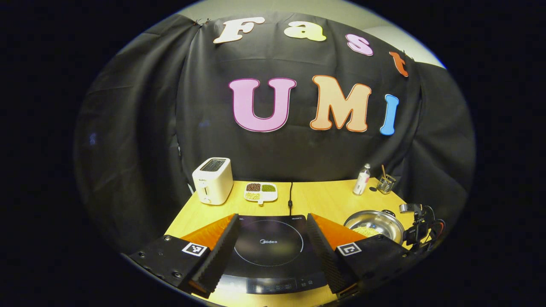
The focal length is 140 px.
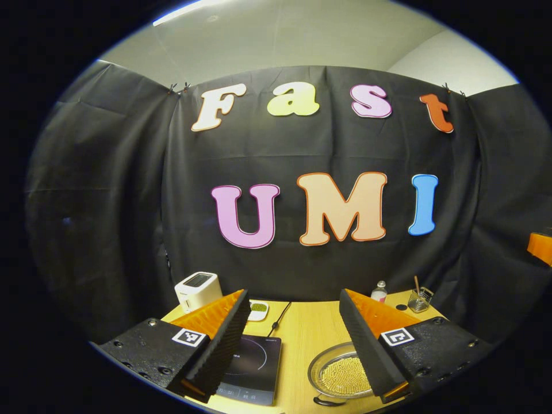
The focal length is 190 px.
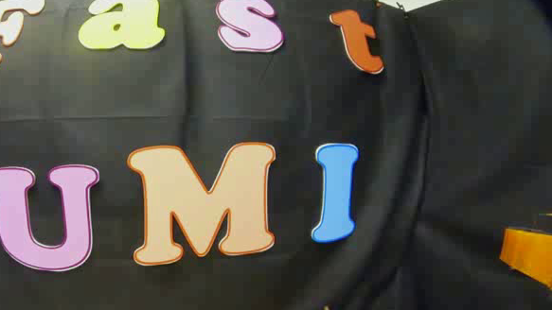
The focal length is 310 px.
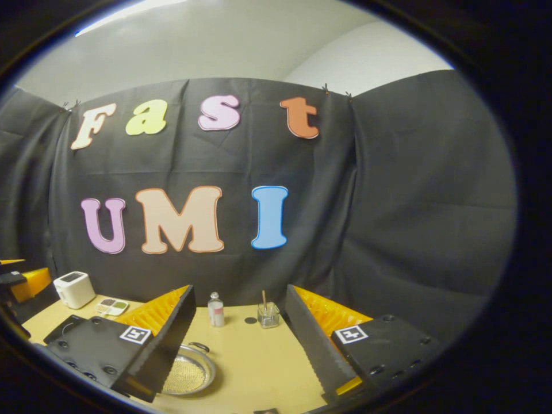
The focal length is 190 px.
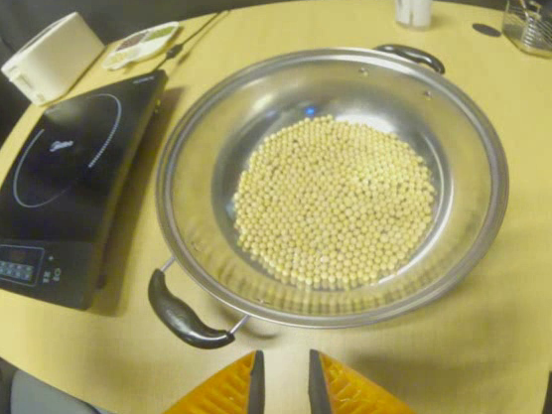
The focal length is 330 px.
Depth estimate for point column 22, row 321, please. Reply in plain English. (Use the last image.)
From the lens, point column 22, row 321 is about 0.309 m away.
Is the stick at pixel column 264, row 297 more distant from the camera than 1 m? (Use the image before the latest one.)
No
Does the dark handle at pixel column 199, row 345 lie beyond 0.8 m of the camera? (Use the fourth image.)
No
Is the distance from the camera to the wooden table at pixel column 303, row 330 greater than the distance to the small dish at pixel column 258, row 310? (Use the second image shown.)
No
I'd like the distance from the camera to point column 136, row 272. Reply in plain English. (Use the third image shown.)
Point column 136, row 272 lies at roughly 0.595 m from the camera.
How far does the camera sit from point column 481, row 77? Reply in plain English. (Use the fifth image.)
Seen from the camera, point column 481, row 77 lies at a depth of 0.334 m.
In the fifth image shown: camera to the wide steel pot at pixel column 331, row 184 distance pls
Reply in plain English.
The distance from the camera to the wide steel pot at pixel column 331, row 184 is 0.301 m.
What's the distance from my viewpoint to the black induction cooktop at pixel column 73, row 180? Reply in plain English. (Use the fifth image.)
The black induction cooktop at pixel column 73, row 180 lies at roughly 0.328 m from the camera.
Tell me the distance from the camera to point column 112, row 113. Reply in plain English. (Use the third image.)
The camera sees point column 112, row 113 at a depth of 0.609 m.
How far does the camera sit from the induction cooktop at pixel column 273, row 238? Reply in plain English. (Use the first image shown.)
The distance between the lens and the induction cooktop at pixel column 273, row 238 is 0.327 m.
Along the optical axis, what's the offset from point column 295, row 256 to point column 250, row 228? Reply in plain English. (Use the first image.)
The distance from the camera to point column 250, row 228 minus the distance to point column 295, row 256 comes out to 0.098 m.
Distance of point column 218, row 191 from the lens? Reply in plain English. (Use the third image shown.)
Point column 218, row 191 appears at a camera distance of 0.677 m.
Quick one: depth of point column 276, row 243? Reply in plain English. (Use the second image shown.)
The scene depth at point column 276, row 243 is 0.720 m.
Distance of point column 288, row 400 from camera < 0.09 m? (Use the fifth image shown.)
No
